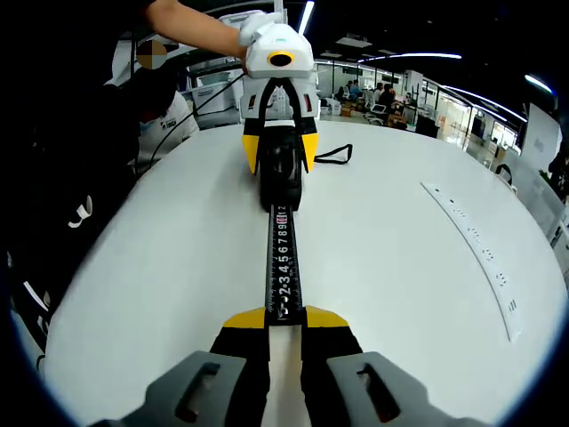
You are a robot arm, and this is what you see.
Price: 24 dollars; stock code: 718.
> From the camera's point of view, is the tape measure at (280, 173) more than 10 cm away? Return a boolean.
true
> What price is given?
The price given is 24 dollars.
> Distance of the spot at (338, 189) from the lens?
about 24.6 cm
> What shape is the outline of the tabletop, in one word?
Round
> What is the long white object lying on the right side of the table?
It is a power strip.
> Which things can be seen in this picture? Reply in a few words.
Two grippers, a tape measure, a table, a power strip, an arm and an office.
